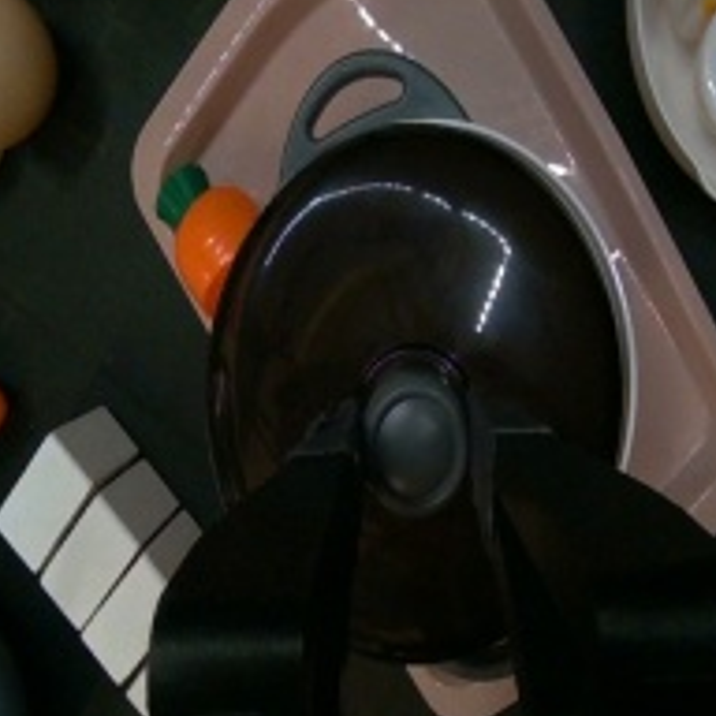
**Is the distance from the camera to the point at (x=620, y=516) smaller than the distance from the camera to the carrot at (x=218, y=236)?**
Yes

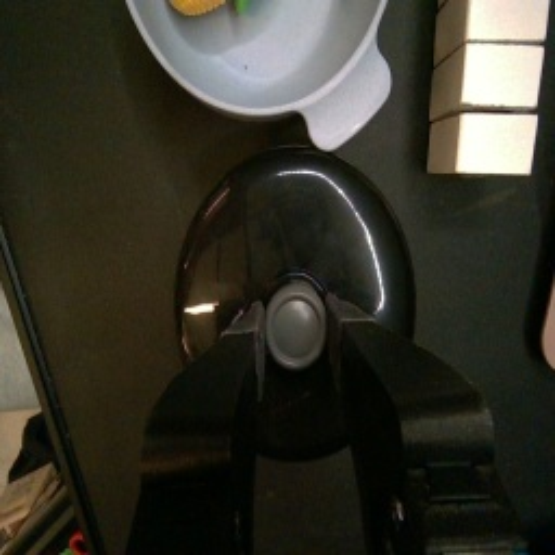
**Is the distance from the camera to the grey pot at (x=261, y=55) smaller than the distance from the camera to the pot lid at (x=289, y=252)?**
No

